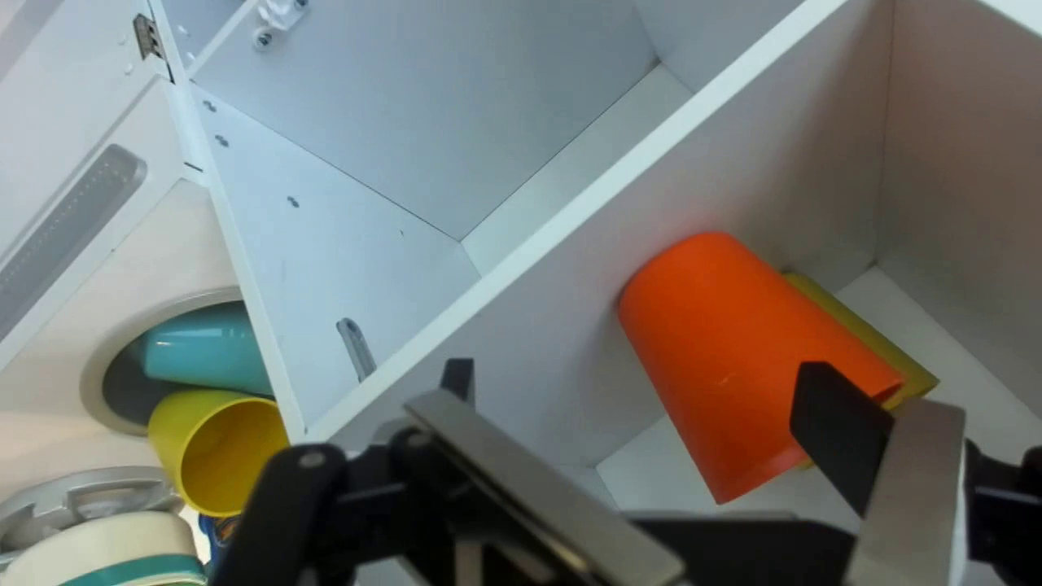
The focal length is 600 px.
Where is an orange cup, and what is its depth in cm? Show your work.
Pixel: (725, 328)
Edge pixels: (660, 398), (818, 307)
Size in the image = sqrt((818 - 660)^2 + (398 - 307)^2) = 182 px
Actual size: about 6.6 cm
Distance from the camera = focal length * actual size / size in the image = 600 * 6.6 / 182 = 21.8 cm
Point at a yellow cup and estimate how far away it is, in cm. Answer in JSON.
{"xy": [212, 452], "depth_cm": 40.6}
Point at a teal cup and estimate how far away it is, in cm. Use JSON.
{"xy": [200, 351], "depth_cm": 38.8}
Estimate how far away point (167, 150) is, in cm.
30.6
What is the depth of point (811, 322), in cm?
20.7
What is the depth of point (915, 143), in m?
0.232
